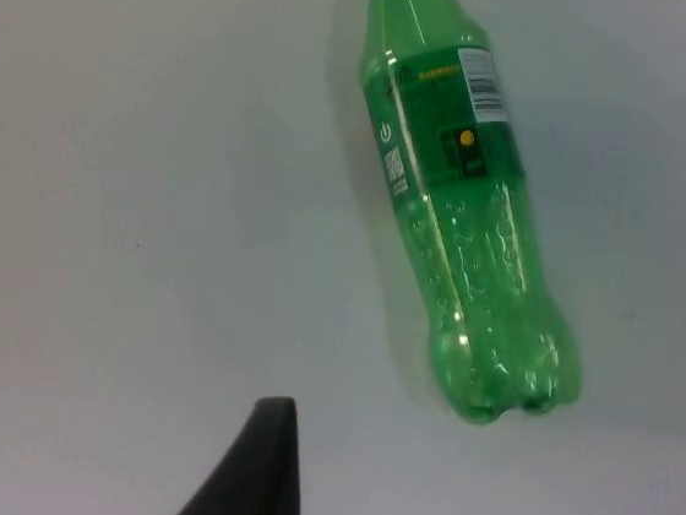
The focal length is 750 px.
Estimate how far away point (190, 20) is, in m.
0.38
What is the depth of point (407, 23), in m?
0.34
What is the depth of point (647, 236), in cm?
39.1
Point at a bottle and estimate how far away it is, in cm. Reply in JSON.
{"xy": [502, 351], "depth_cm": 31.9}
